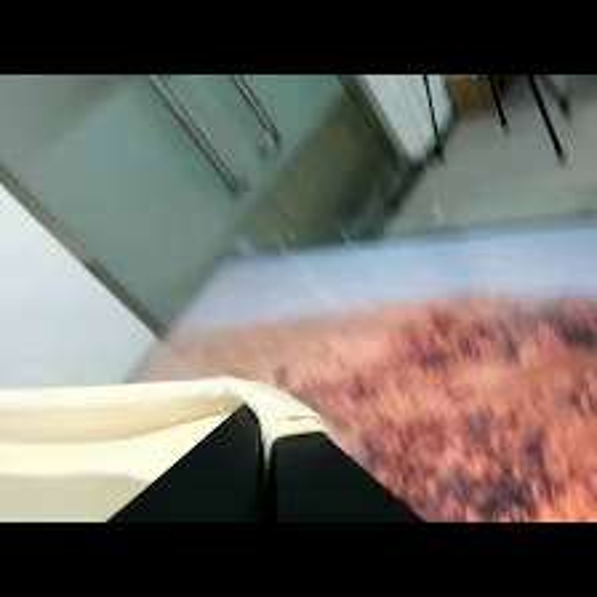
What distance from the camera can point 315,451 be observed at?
152 mm

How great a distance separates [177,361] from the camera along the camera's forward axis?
1364mm

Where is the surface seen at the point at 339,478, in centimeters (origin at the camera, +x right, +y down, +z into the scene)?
(1.8, 3.3, 13.7)

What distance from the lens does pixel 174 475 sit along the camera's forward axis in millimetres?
137

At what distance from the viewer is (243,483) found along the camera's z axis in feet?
0.448

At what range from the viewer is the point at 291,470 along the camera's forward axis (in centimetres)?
14.3

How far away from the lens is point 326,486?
0.437ft

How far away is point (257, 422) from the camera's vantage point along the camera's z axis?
6.74 inches

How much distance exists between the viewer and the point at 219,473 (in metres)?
0.138

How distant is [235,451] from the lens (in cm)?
15.1
